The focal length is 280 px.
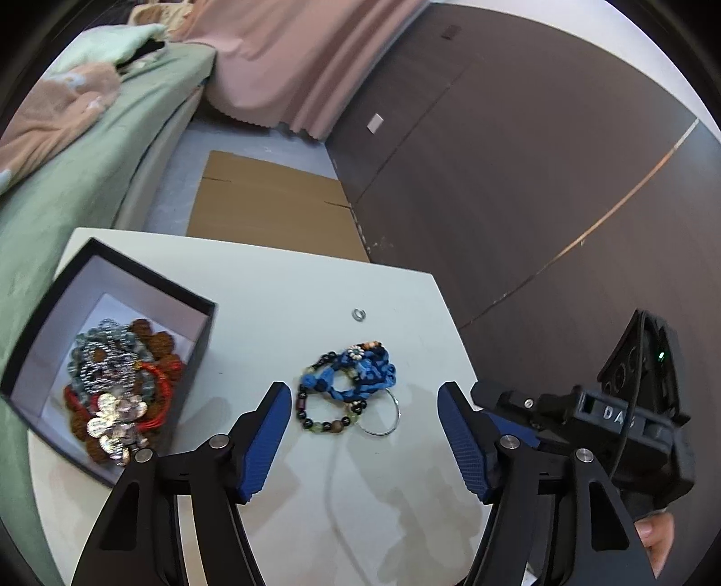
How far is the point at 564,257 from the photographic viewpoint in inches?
19.43

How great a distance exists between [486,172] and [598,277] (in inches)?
16.65

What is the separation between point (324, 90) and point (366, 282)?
4.583ft

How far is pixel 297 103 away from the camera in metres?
1.124

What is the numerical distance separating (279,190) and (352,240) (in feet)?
1.208

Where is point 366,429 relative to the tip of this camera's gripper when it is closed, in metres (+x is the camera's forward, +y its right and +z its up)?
(0.079, 0.004, -0.058)

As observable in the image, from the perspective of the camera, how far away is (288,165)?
1157 mm

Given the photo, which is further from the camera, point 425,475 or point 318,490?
point 425,475

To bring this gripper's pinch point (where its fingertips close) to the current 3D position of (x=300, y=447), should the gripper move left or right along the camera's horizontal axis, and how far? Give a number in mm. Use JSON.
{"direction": "left", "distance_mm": 43}

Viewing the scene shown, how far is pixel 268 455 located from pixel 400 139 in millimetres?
1146

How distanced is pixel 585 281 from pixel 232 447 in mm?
656

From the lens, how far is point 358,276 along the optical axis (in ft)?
0.990

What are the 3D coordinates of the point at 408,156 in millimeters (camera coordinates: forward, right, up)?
(902, 173, 584)

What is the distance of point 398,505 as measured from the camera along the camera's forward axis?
185mm

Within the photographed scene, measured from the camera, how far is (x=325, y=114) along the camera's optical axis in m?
1.230

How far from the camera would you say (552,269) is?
521 millimetres

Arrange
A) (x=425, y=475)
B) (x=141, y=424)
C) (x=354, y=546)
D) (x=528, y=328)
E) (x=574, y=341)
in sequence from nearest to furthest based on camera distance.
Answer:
(x=141, y=424)
(x=354, y=546)
(x=425, y=475)
(x=574, y=341)
(x=528, y=328)

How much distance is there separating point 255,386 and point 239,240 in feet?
2.404

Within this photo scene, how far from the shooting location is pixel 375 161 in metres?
1.066

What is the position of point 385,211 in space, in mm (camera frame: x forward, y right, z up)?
(1006, 87, 388)

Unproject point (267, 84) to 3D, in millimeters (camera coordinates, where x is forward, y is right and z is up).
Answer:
(918, -447, 1080)

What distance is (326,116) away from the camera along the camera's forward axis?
1.250 metres

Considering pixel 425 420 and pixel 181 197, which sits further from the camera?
pixel 181 197

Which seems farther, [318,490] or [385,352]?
[385,352]

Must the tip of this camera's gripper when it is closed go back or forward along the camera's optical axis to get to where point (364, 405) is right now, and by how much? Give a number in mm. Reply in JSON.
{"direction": "forward", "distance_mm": 82}

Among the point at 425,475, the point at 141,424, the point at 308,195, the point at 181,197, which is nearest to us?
the point at 141,424

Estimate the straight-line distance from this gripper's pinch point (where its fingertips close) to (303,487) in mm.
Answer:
98
